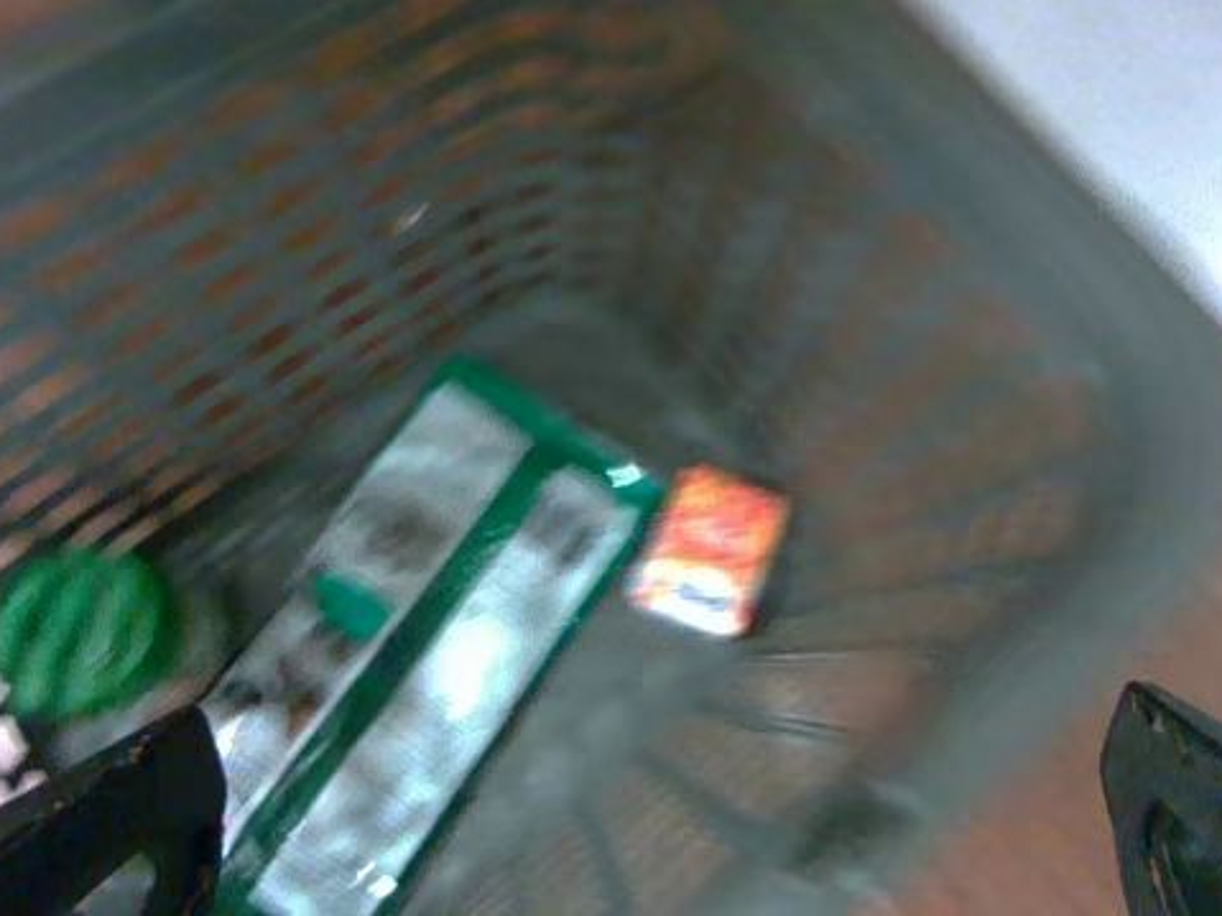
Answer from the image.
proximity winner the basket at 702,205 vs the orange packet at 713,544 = basket
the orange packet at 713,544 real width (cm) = 5.9
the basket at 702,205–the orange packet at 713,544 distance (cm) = 16.6
